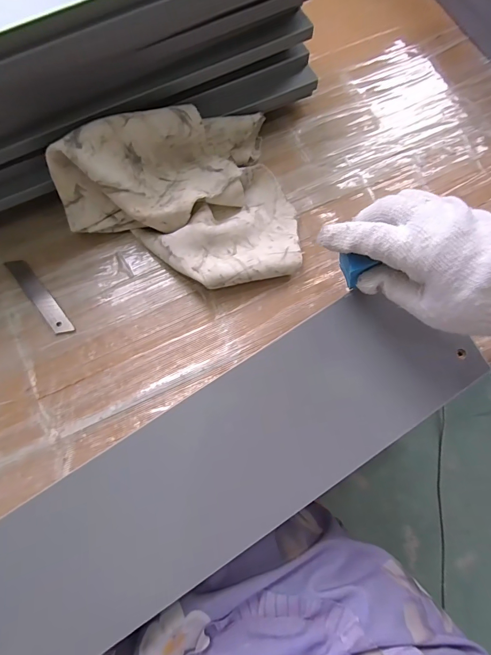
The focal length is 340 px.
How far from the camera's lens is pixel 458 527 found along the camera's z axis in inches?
39.82

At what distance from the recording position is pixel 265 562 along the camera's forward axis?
0.335 metres

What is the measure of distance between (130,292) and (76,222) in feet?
0.275

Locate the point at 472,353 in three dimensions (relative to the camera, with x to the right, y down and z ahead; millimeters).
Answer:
(205, 24, 309)

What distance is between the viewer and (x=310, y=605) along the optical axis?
12.24 inches

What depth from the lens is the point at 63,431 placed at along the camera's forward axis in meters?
0.304

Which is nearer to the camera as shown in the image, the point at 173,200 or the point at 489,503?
the point at 173,200

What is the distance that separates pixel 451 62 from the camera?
41.9 centimetres

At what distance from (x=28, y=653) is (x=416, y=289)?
40.5 cm

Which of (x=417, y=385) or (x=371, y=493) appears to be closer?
(x=417, y=385)

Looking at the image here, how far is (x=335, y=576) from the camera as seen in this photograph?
335mm

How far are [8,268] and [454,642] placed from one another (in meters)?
0.571

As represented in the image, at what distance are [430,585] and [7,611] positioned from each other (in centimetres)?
110.3

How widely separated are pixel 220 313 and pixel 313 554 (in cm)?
25.4

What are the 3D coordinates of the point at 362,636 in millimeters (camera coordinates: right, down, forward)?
(102, 270, 299)

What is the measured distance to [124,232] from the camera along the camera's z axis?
1.146 feet

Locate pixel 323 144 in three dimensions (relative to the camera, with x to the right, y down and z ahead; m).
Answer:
(0.088, -0.204, 0.382)

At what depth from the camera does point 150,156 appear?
32.1 centimetres

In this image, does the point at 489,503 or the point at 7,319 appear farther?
the point at 489,503

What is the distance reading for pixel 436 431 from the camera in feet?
3.555

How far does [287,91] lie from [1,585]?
1.754 feet
